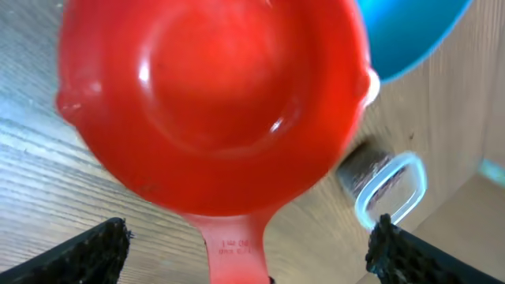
Give the straight-line distance between the red scoop at (213, 95) and the tool tip. Tell me briefly.
13.3 cm.

